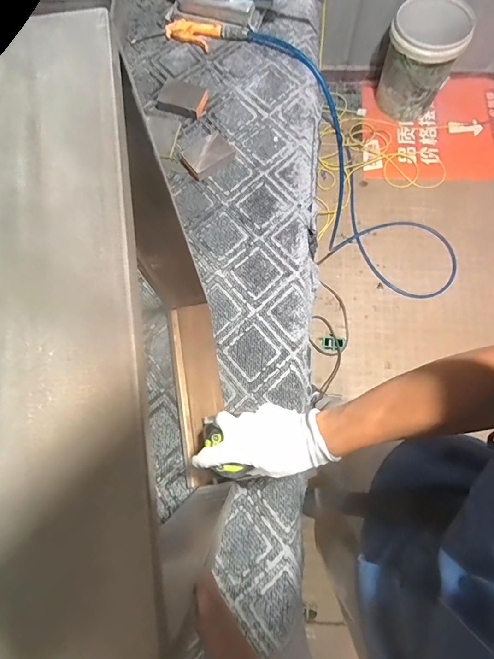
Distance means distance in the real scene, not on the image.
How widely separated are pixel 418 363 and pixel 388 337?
0.156 metres

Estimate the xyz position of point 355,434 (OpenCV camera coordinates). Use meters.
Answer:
(0.125, 0.121, 0.406)

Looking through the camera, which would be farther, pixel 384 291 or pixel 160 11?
pixel 384 291

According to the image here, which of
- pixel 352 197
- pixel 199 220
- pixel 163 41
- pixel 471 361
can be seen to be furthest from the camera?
pixel 352 197

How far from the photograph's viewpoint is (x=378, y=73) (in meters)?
1.795

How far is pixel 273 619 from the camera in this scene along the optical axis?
0.551 metres

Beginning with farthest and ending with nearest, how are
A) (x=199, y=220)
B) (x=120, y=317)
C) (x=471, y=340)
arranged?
(x=471, y=340)
(x=199, y=220)
(x=120, y=317)

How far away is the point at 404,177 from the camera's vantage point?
5.487 ft

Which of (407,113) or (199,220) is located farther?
(407,113)

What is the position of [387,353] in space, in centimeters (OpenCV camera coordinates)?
(57.5, 9.9, 144.9)

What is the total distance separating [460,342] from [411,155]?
92.2 cm

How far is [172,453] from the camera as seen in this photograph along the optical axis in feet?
2.039

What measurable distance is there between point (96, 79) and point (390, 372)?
4.678 ft

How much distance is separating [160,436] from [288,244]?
0.449 metres

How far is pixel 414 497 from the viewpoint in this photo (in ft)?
1.322

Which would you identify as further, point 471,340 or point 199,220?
point 471,340

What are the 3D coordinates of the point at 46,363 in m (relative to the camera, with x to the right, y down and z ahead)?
(-0.088, 0.015, 0.155)

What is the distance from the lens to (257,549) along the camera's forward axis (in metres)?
0.576

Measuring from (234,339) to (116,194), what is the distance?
0.507 m

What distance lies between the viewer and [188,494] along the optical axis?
601 millimetres

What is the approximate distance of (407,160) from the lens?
1.691m

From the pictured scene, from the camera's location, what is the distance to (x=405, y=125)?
174.1cm

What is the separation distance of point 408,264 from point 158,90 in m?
1.188
